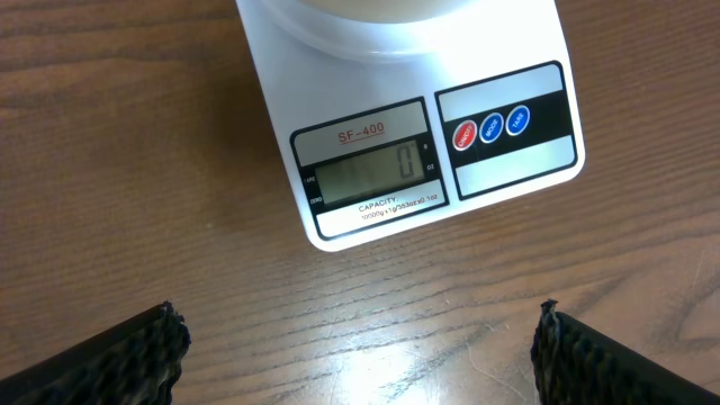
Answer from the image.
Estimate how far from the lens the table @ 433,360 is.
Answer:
Depth: 20.2 cm.
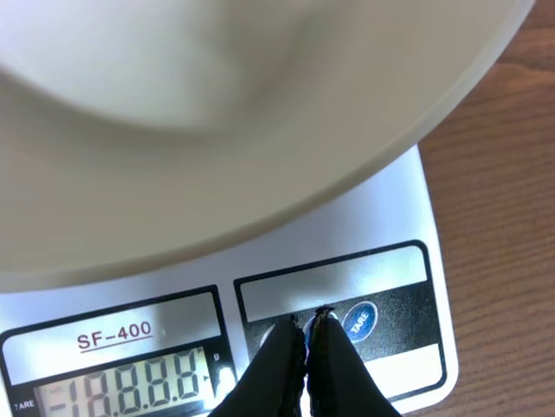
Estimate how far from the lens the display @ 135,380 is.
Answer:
Depth: 12.5 cm.
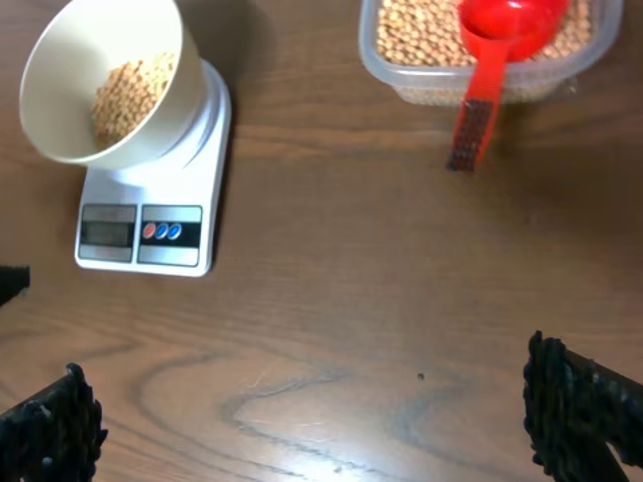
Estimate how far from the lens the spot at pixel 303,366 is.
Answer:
Depth: 34.2 cm.
